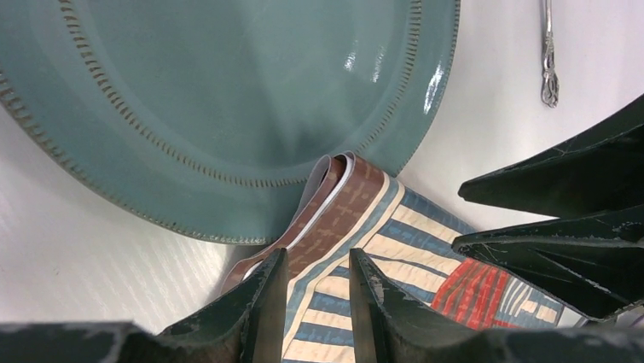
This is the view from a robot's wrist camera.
Measuring sideways from the teal plate at 187,100, which edge of the frame, right or left, could a ruler reach only in the longest distance? -> Right.
If this photo were rotated a quarter turn clockwise, which part would the teal plate at 187,100 end up in, top or bottom? -> Top.
